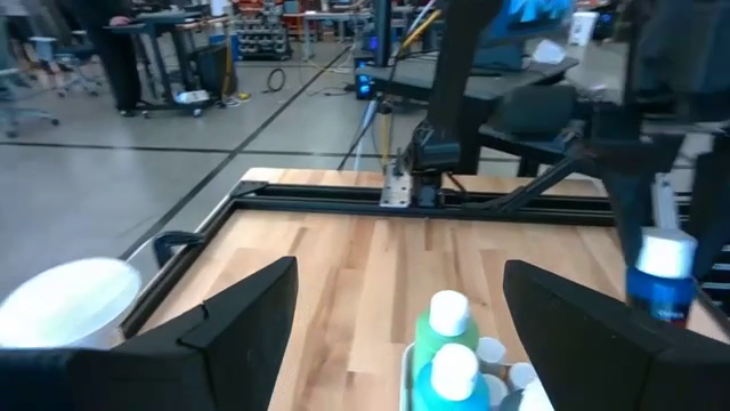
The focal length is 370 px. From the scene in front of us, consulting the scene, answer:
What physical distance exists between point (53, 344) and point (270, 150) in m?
3.001

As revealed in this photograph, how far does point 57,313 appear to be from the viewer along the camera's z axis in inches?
10.72

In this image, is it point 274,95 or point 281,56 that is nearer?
point 274,95

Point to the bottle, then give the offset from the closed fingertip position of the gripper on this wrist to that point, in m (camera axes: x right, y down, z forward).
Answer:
(662, 274), offset (0.152, 0.017, 0.092)

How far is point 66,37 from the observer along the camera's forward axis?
12.143ft

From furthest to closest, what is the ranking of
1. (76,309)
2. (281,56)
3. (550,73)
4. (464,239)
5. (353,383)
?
1. (281,56)
2. (550,73)
3. (464,239)
4. (353,383)
5. (76,309)

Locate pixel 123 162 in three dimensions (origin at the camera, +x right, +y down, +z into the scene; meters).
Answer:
(-1.972, -0.371, 2.954)

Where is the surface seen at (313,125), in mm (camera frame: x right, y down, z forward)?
(-545, -827, 3654)

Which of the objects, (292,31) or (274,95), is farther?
(292,31)

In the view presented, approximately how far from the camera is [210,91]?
4.168 meters

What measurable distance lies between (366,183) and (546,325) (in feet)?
2.338

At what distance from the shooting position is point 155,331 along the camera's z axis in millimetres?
64

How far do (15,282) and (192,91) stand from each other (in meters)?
2.789

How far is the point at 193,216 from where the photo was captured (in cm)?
228.2

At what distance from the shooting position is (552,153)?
0.783m

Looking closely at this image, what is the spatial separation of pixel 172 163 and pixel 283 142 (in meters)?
0.910

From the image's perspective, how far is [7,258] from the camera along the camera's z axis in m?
1.934

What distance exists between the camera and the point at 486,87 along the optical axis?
92.6 centimetres
